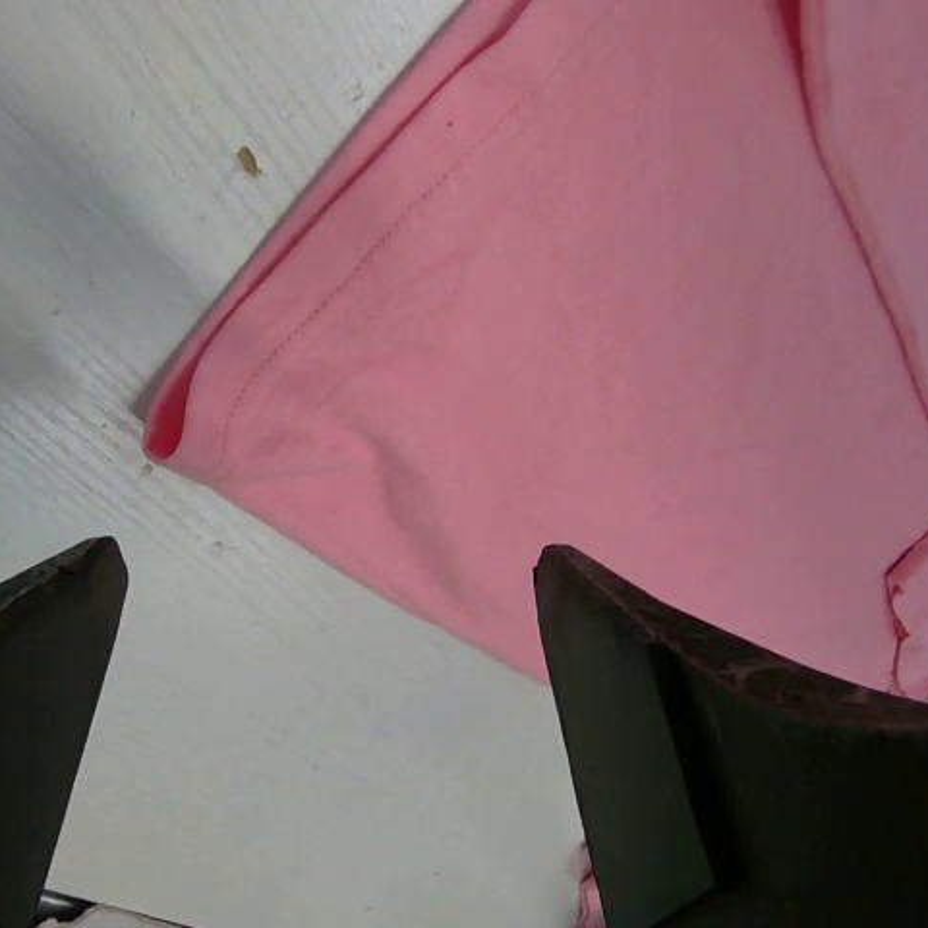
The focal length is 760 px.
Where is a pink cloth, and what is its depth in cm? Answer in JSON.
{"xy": [567, 304], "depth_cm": 22.8}
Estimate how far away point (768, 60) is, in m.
0.215
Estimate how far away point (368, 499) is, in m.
0.233
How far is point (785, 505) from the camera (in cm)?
33.9
